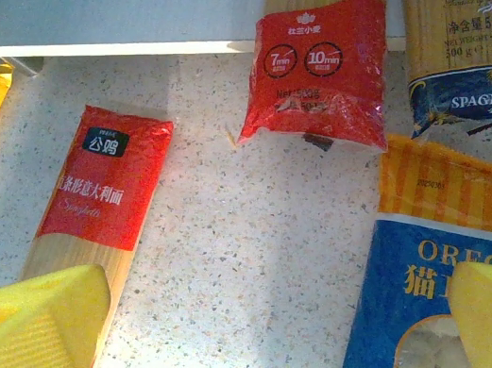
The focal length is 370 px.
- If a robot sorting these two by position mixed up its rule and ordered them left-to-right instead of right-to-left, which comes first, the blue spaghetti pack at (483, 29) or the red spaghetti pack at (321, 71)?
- the red spaghetti pack
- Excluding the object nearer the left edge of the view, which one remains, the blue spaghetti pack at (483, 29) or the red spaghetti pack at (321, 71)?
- the blue spaghetti pack
